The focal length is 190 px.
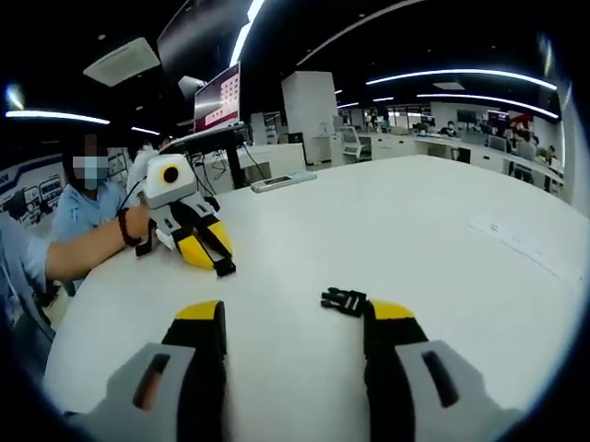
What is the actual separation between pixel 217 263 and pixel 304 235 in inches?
4.26

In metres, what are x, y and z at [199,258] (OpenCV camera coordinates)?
(-0.104, 0.043, 0.193)

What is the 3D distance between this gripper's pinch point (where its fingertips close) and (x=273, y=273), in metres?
0.059

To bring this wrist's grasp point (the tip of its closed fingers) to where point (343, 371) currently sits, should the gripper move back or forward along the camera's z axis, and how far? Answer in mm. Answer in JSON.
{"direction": "back", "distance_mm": 44}

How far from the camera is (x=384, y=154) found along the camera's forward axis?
2.471m

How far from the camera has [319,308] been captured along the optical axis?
132mm

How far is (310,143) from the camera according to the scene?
14.362 feet

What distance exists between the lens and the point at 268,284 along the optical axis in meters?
0.165

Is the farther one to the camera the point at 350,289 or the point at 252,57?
the point at 252,57

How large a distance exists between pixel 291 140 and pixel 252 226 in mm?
4689

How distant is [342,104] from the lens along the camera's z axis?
16.397ft

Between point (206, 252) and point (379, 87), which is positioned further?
point (379, 87)

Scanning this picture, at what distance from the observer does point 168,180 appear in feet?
0.702

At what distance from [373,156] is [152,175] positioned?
3.006 meters

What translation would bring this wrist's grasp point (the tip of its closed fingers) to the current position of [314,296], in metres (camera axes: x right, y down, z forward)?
(0.005, 0.005, 0.017)

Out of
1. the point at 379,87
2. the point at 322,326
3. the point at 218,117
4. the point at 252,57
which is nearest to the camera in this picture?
the point at 322,326

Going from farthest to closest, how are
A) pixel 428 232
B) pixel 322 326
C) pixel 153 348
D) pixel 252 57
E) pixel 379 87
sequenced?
pixel 379 87
pixel 252 57
pixel 428 232
pixel 322 326
pixel 153 348

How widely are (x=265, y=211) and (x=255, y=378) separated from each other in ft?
0.880

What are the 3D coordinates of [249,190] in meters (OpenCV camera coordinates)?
(-0.113, -0.075, 0.476)

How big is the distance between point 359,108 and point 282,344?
6.080 meters

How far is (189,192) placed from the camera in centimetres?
24.5

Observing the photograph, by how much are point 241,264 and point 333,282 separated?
0.099 meters

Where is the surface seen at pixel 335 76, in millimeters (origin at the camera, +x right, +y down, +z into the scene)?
(1110, -3880, 4134)

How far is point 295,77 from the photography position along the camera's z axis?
3779mm

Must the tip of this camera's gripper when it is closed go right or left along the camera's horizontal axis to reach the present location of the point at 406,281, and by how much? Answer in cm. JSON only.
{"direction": "right", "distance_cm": 8.2}

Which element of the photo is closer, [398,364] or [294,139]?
[398,364]

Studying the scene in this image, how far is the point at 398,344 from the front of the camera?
0.061 meters
